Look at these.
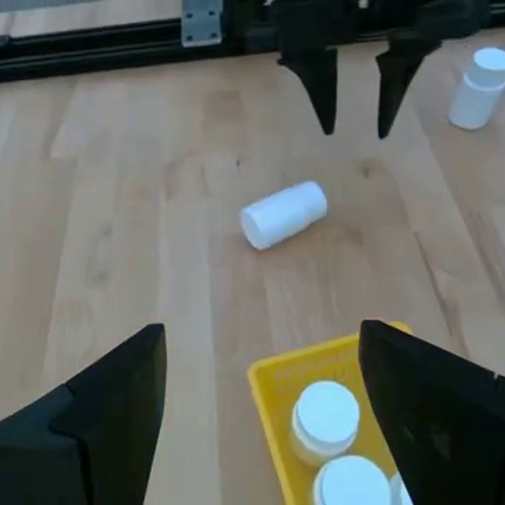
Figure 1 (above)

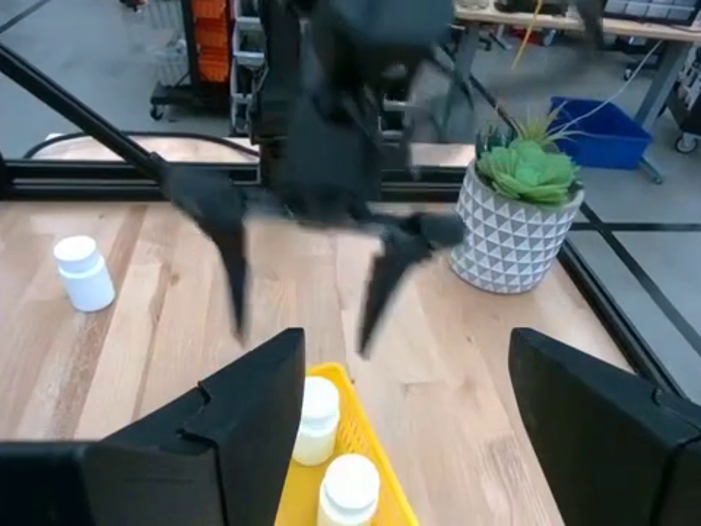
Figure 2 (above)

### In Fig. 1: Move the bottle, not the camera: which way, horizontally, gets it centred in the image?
left

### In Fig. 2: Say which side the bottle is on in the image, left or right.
left

